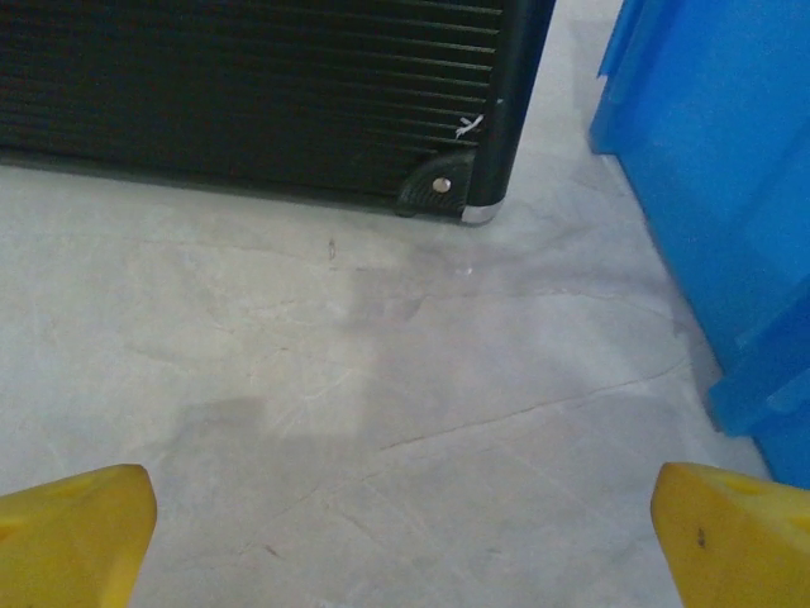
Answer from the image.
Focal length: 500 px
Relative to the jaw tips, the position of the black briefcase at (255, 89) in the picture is higher.
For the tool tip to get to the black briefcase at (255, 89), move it 1.8 inches to the left, 2.6 inches up and 4.0 inches forward.
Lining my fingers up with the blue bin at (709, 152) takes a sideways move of 4.0 inches to the right.
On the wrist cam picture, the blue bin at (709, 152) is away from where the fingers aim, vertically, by 1.8 inches up.
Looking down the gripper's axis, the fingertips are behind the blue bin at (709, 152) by 3.9 inches.
